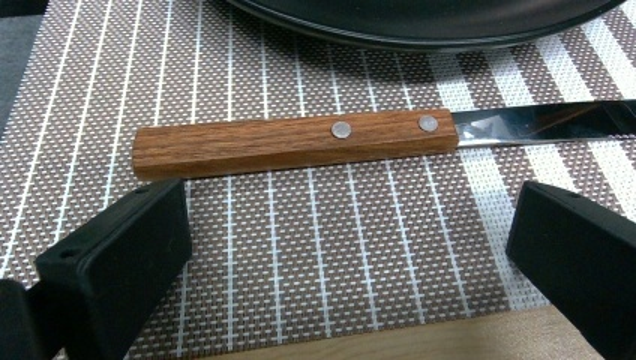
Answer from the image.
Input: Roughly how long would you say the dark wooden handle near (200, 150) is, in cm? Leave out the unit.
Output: 9.7
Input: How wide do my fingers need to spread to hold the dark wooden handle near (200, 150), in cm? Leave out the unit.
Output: 1.5
